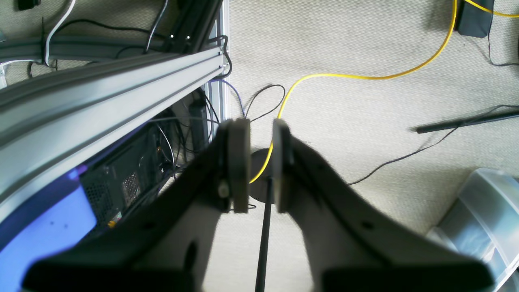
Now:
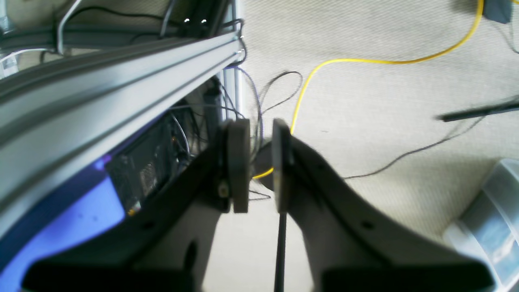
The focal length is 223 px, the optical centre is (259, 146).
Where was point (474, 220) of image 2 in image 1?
[452, 227]
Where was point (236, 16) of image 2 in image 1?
[221, 32]
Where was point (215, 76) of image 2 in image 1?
[201, 88]
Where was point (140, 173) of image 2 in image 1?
[123, 184]
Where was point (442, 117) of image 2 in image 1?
[416, 129]
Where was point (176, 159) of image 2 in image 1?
[161, 170]
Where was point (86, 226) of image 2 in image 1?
[57, 233]
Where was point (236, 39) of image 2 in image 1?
[221, 54]
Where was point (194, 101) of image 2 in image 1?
[180, 112]
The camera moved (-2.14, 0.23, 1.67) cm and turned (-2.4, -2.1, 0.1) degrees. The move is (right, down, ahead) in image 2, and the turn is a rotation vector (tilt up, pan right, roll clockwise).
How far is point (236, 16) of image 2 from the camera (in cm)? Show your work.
Same point in image 1: (221, 32)
Lens distortion: small
Without the rotation = (221, 32) rotated by (2.4, 2.1, -0.1) degrees = (228, 21)
Disparity in x = 228 - 236 = -8 px, too small to triangulate
Depth by eye ~ 56.6 cm
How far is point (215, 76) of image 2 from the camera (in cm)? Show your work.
Same point in image 1: (201, 88)
Lens distortion: small
Without the rotation = (201, 88) rotated by (2.4, 2.1, -0.1) degrees = (209, 79)
Disparity in x = 209 - 215 = -6 px, too small to triangulate
Depth by eye ~ 63.3 cm
